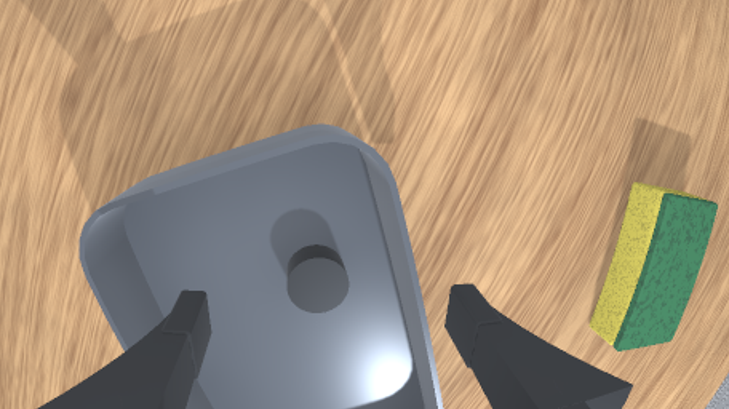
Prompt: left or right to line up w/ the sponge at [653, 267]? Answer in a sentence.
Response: Relative to the gripper, the sponge at [653, 267] is on the right.

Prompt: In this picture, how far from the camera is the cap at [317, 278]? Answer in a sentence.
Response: The cap at [317, 278] appears at a camera distance of 16.2 centimetres.

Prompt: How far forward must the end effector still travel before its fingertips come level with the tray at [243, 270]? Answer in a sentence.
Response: To be level with the tray at [243, 270], the gripper must still advance 4.6 centimetres.

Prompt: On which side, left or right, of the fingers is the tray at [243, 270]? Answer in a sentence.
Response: With the gripper as reference, the tray at [243, 270] sits to the left.

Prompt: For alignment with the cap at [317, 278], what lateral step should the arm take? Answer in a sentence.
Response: In the left-right direction, the cap at [317, 278] is displaced from the claw by 0.3 centimetres left.

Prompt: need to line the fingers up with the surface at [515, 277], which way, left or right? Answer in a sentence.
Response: With respect to the fingers, the surface at [515, 277] is located on the right.

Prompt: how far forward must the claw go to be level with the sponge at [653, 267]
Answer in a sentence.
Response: To be level with the sponge at [653, 267], the gripper must still advance 2.3 centimetres.

